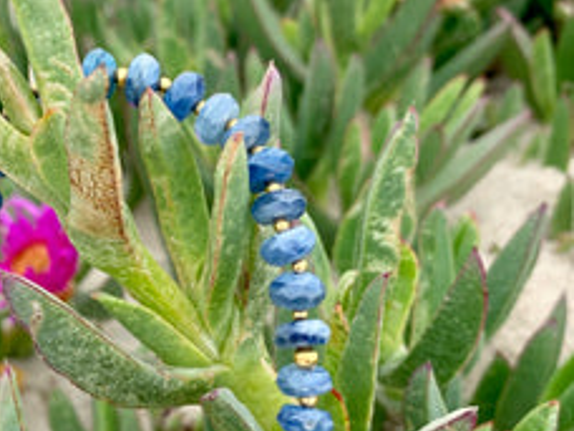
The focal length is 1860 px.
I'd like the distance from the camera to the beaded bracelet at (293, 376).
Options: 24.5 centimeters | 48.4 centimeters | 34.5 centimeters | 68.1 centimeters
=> 24.5 centimeters
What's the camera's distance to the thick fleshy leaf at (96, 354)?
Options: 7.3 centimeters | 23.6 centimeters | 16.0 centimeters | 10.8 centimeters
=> 23.6 centimeters
